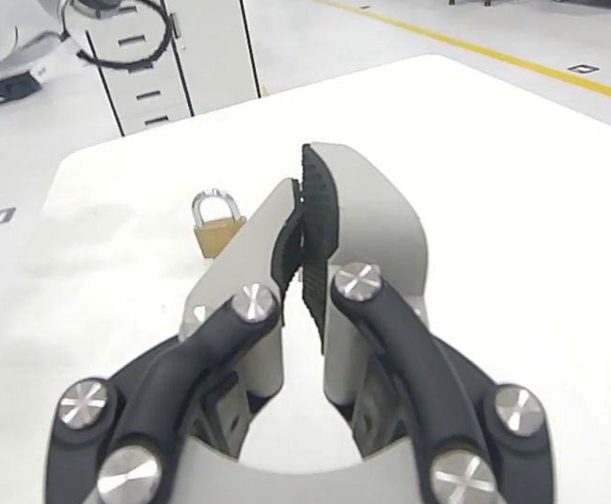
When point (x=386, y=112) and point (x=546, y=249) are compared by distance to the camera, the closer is point (x=546, y=249).
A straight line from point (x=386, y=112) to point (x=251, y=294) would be 52.4 centimeters long.
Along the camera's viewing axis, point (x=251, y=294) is 8.5 centimeters out.
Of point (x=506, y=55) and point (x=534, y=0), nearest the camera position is point (x=506, y=55).
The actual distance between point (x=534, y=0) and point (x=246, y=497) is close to 460.2 centimeters.
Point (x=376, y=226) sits 9.8 centimeters from the camera.
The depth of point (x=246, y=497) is 6.1 centimeters.
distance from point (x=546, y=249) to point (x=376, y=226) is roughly 28.2 centimeters
